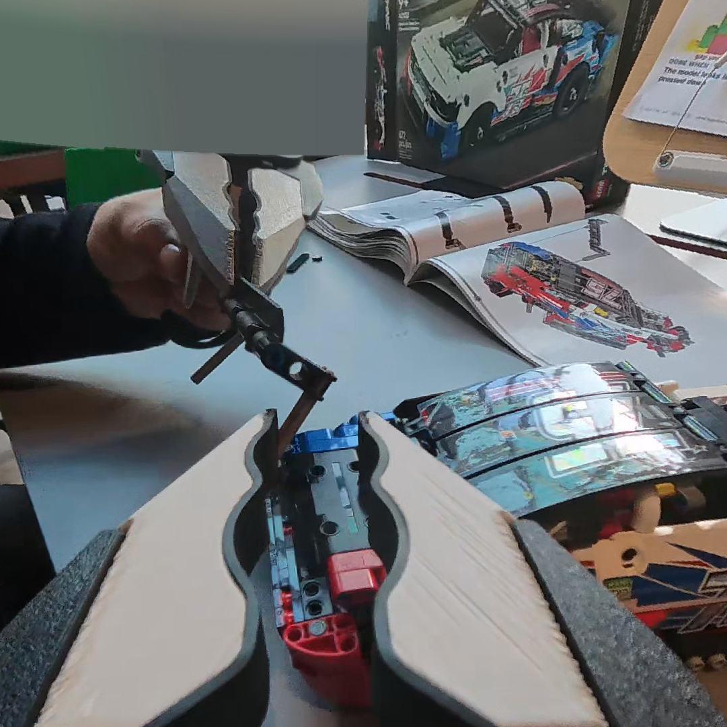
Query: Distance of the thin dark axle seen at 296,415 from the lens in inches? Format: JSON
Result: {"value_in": 6.9}
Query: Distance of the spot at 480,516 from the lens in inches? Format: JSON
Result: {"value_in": 3.8}
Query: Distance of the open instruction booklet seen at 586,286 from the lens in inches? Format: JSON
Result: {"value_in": 17.9}
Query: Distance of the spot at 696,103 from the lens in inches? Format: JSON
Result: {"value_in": 20.8}
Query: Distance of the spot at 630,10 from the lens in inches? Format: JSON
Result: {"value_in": 23.8}
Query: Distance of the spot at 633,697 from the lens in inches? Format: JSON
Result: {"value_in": 2.5}
